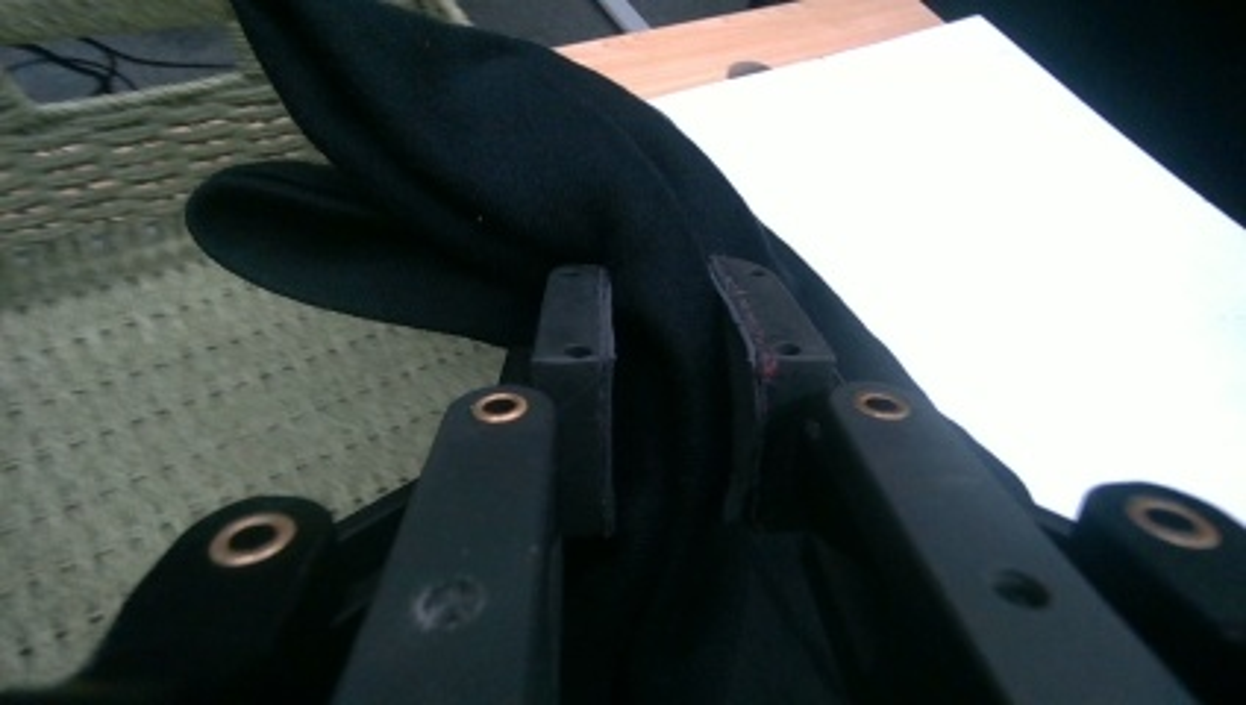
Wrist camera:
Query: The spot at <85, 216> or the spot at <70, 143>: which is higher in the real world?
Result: The spot at <70, 143>.
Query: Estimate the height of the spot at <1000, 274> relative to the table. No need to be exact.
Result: 0 in.
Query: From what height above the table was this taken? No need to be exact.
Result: 11 in.
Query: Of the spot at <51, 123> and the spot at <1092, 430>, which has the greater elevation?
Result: The spot at <51, 123>.
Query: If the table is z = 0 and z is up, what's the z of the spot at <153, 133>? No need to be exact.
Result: 2 in.
